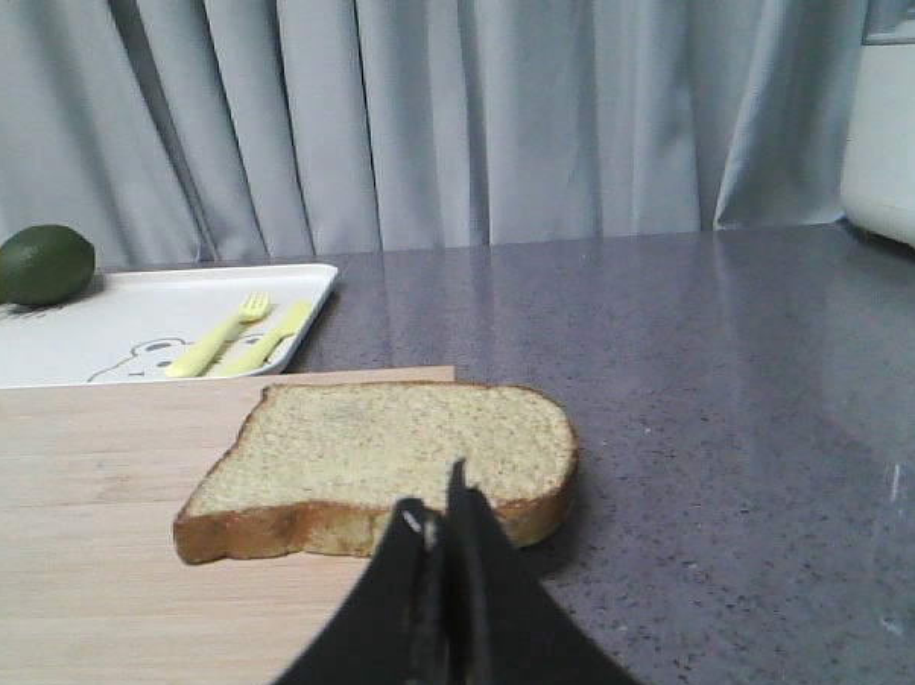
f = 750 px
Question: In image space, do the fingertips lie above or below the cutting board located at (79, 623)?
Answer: In the picture, the fingertips are above the cutting board located at (79, 623).

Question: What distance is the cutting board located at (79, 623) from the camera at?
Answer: The camera's distance to the cutting board located at (79, 623) comes out to 24.0 cm.

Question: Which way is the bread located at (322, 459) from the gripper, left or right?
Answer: With respect to the fingers, the bread located at (322, 459) is located on the left.

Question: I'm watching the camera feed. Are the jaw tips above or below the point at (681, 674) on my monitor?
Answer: In the picture, the jaw tips are above the point at (681, 674).

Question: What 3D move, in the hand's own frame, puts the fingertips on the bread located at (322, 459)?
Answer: The TCP reaches the bread located at (322, 459) after a tool-frame translation of 4.5 cm to the left, 7.3 cm down and 16.0 cm forward.

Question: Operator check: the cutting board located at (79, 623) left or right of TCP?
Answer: Compared with the jaws, the cutting board located at (79, 623) is off to the left.

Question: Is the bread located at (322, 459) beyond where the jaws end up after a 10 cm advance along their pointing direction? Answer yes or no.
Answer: yes

